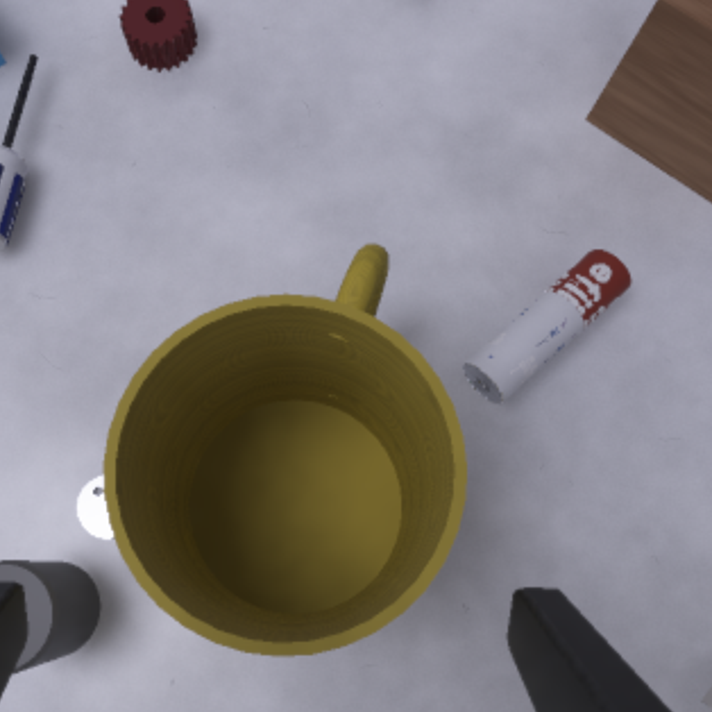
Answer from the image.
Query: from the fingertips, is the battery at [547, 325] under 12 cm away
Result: No
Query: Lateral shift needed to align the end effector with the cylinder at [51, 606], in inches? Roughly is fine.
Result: 3 left
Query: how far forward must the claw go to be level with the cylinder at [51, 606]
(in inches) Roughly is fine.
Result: 4
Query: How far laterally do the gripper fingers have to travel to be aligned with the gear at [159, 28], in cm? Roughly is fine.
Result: 5 left
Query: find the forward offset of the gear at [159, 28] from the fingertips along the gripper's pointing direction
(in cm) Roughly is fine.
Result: 26
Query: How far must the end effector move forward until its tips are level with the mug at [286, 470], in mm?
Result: 163
